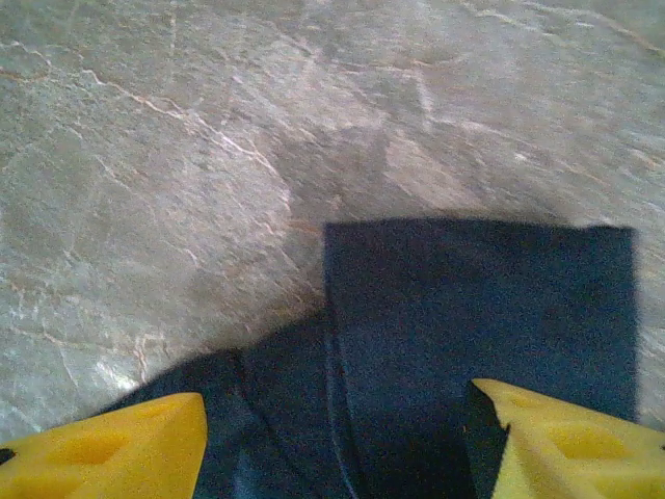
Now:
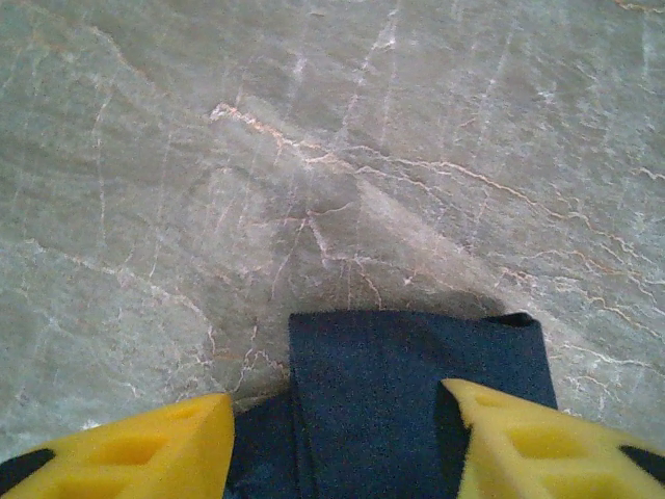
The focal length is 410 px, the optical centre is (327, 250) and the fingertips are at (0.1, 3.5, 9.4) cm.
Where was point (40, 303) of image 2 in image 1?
[95, 147]
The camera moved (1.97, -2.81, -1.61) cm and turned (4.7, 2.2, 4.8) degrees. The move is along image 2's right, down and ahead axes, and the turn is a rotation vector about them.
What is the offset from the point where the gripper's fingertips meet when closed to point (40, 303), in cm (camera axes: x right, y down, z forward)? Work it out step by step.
Match in image 1: (95, 147)
Lens distortion: small
Corrected for the turn = (95, 147) rotated by (-4.7, -2.2, -4.8) degrees = (71, 201)
Disparity in y = 201 - 303 = -102 px
Pixels from centre = 201 - 250 = -49 px
Depth = (focal length · move down - pixels from centre · move ahead) / disparity = (410 · (-2.81) - (-49) · (-1.61)) / (-102) = (-1152.1 - 78.89) / (-102) = -1230.99 / (-102) = 12.1 cm
Right of the camera = (x - centre x) · depth / focal length = (40 - 327) · 12.1 / 410 = -8.5 cm
Down from the camera = (y - centre y) · depth / focal length = (303 - 250) · 12.1 / 410 = 1.6 cm
From the fingertips = (right, down, depth) - fingertips = (-8.5, 1.6, 12.1) - (0.1, 3.5, 9.4) = (-8.6, -1.9, 2.7) cm
Would closing now pinch that exact spot? no
